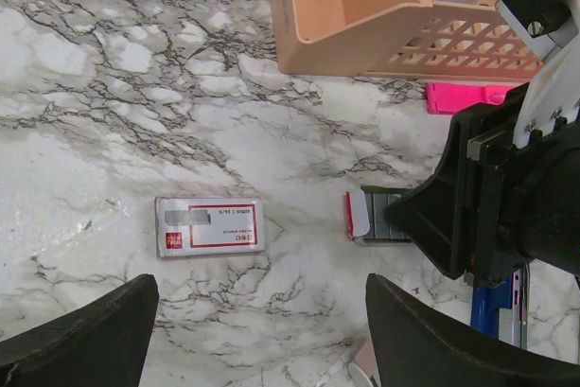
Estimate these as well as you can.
What distance is the white box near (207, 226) from the camera at? No need to be exact. Answer: Its depth is about 26 cm.
The red label near (171, 237) on the left side of the tool? Answer: Yes.
How far away from the viewer does the red label near (171, 237) sit? No need to be exact. Answer: 25 cm, roughly.
How far is the white box displaced sideways from the gripper fingers? No need to be exact. Answer: Probably 4 cm to the left.
